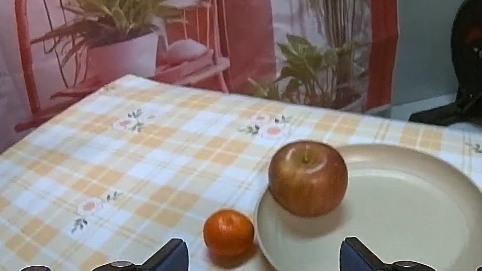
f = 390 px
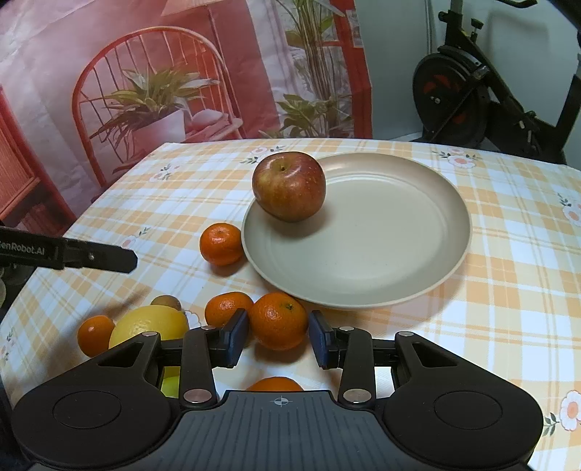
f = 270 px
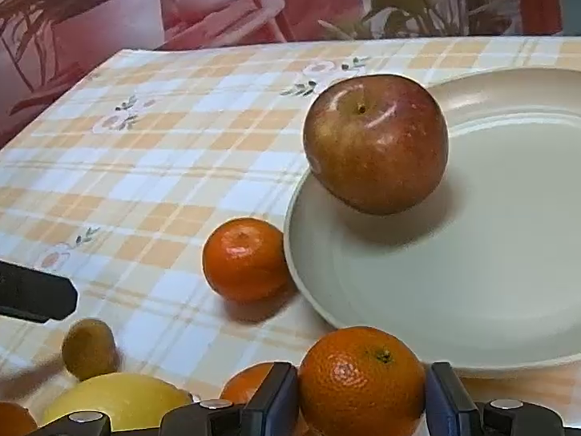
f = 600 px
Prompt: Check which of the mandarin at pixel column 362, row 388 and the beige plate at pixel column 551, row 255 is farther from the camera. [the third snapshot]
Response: The beige plate, I'd say.

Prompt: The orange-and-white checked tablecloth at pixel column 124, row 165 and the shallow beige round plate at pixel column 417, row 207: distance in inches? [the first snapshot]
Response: I'd say 12.6 inches.

